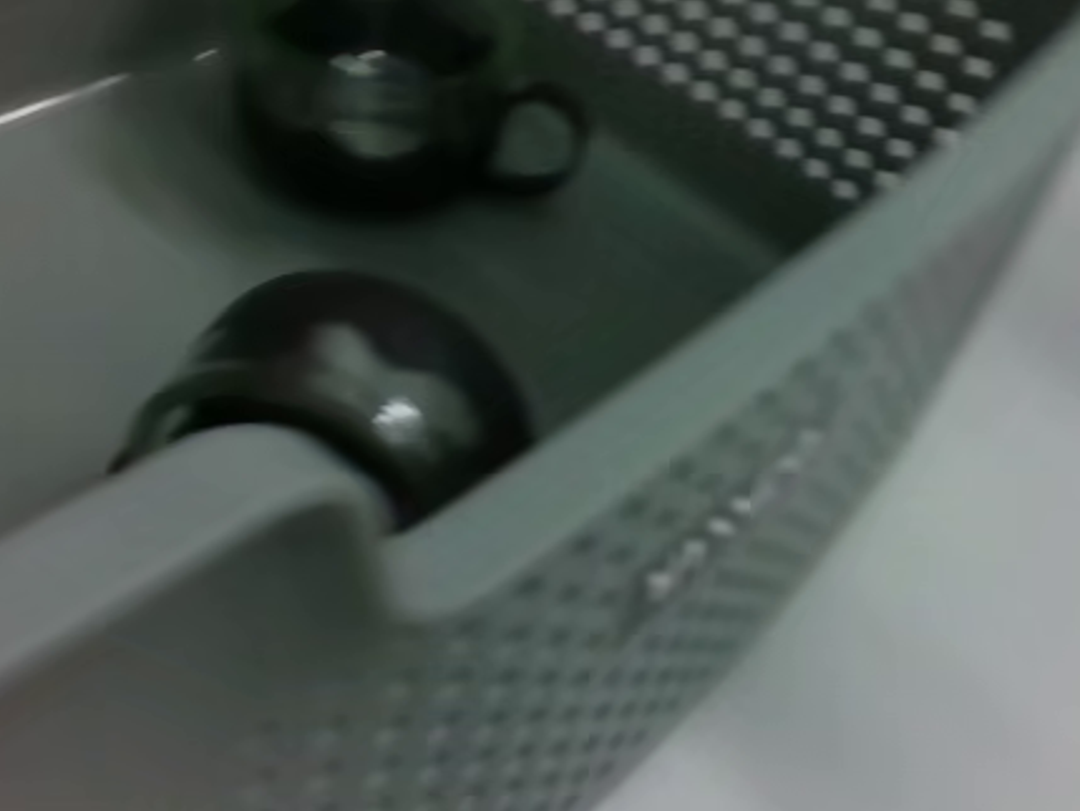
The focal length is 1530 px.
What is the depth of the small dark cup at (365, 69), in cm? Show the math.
True span ≈ 7.7 cm
Edges: (237, 86), (516, 51)
Span in pixels = √((516 − 237)² + (86 − 51)²) = 281 px
Depth = focal length × true span / span in pixels = 1530 × 7.7 / 281 = 41.9 cm
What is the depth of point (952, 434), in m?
0.414
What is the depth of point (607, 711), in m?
0.258
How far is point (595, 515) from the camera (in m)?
0.167
